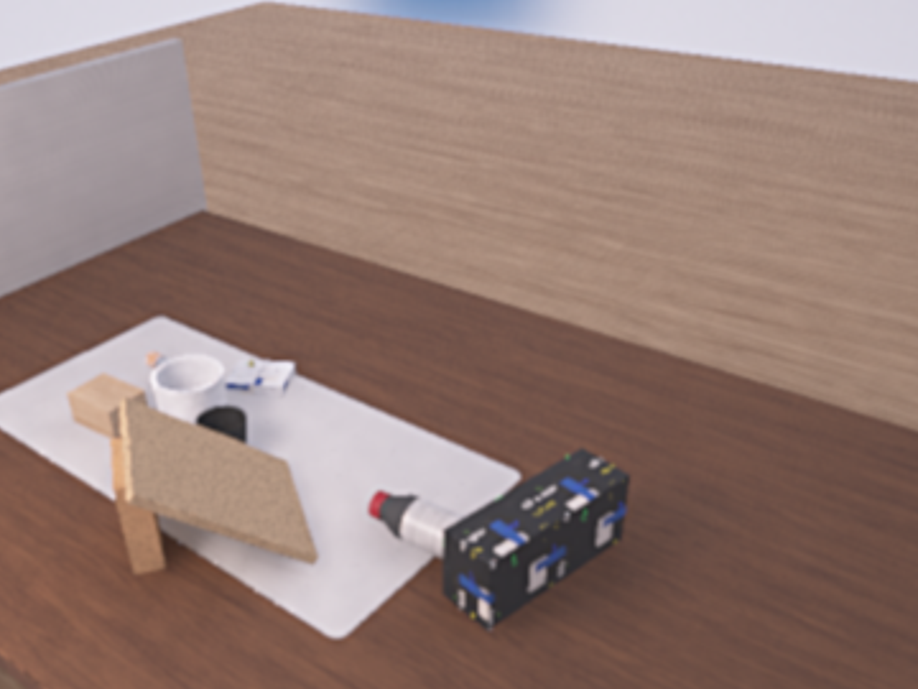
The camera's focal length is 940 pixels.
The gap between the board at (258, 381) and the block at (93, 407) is 0.101 m.
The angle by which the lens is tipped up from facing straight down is 60 degrees.
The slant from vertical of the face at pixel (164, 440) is 53 degrees.
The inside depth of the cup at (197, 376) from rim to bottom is 0.067 m.
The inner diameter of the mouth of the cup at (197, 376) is 0.076 m.
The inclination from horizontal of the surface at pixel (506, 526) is 0 degrees.
